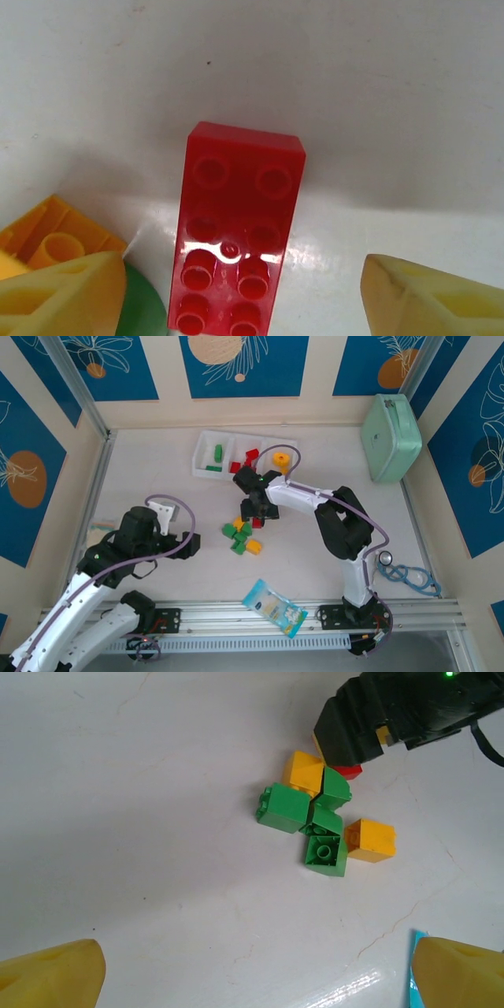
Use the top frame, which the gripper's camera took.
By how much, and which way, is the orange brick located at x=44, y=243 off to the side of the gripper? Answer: My estimate is 2.2 in to the left.
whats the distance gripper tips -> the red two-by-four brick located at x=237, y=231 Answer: Roughly 0.4 in.
